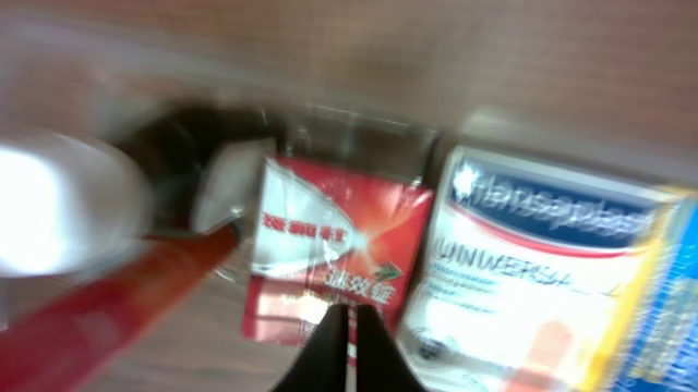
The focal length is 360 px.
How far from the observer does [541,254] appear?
120 millimetres

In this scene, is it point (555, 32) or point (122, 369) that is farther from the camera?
point (122, 369)

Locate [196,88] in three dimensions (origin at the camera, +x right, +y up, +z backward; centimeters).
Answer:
(-7.1, 5.0, -16.8)

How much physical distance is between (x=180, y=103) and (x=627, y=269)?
0.20 m

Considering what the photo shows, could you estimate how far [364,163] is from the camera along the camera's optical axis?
0.17 m

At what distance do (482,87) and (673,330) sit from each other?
0.12 meters

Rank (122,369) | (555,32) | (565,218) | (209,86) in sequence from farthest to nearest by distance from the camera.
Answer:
(122,369), (209,86), (555,32), (565,218)

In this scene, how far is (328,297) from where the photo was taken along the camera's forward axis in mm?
138

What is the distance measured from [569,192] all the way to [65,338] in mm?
155

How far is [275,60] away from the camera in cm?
16.0

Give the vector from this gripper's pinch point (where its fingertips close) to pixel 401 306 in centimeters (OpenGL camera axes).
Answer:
(2.1, -0.8, -3.9)

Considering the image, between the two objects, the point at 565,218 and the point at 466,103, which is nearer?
the point at 565,218

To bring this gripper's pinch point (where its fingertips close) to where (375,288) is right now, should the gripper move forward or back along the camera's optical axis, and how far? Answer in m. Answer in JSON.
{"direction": "forward", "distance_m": 0.039}

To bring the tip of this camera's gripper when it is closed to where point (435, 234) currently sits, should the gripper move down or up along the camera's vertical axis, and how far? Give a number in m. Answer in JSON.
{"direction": "up", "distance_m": 0.021}

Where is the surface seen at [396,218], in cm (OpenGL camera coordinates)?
(1.8, -0.9, -12.8)

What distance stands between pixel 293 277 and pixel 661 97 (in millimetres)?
167

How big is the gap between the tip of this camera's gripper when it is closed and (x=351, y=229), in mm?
43

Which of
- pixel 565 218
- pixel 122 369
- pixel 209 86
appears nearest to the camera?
pixel 565 218

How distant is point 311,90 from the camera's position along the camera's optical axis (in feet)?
0.53

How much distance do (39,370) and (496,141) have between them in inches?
6.78

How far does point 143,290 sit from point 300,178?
0.212 ft

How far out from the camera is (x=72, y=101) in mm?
178

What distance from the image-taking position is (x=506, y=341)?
129 mm

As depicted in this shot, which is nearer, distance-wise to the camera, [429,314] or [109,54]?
[429,314]

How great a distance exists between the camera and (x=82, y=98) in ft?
0.58

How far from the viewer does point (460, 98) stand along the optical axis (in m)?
0.15

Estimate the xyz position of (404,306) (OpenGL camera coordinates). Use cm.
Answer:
(2.2, -4.2, -13.4)
